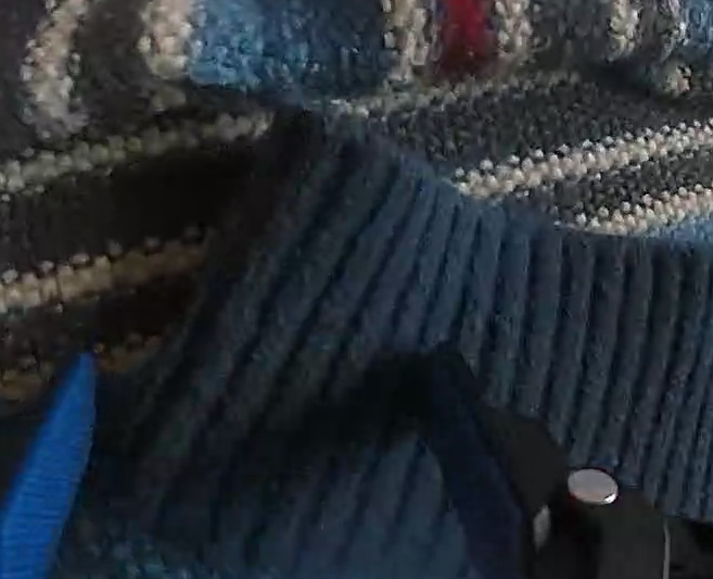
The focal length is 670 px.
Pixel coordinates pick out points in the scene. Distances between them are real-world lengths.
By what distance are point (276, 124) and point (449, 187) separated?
3.7 cm

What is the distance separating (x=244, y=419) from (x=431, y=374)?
33mm

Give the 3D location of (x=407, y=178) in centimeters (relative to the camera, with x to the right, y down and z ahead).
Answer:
(1.0, -2.0, 12.3)

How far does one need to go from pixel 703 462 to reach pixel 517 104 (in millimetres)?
98

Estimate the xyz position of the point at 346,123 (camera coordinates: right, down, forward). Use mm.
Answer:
(-2, -30, 119)

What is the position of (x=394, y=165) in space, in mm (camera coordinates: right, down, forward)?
(7, -23, 122)

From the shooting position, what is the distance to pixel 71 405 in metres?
0.096

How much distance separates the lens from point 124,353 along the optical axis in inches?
4.62

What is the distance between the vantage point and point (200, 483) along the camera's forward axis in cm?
11.1

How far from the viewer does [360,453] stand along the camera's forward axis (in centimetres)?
11.9

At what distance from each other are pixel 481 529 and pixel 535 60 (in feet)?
0.315

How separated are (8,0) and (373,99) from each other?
0.077 metres

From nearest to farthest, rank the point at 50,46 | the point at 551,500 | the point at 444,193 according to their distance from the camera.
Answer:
the point at 551,500
the point at 50,46
the point at 444,193

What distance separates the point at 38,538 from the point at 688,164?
172 mm

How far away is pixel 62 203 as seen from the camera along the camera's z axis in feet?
0.379

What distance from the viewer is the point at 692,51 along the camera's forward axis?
0.145 metres

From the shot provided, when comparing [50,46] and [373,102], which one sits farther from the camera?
[373,102]

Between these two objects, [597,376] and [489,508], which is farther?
[597,376]

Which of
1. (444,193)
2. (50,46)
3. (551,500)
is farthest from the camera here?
(444,193)

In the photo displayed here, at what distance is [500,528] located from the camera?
0.279 ft

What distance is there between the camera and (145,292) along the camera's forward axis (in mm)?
119

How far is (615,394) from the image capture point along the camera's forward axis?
137 millimetres
